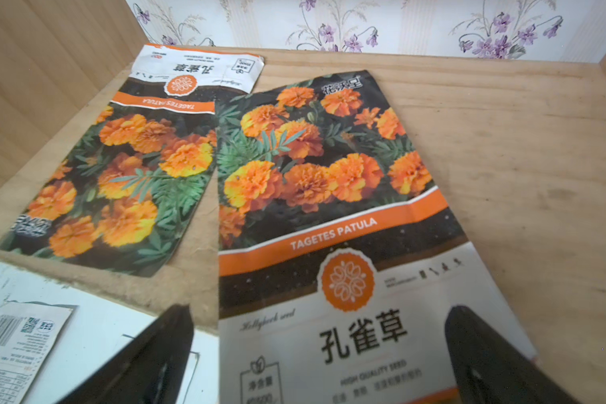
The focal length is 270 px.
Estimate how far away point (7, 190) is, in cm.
17.3
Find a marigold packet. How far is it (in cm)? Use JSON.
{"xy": [106, 217], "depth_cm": 14.4}
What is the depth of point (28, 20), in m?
0.18
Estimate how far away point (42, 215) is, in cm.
15.0
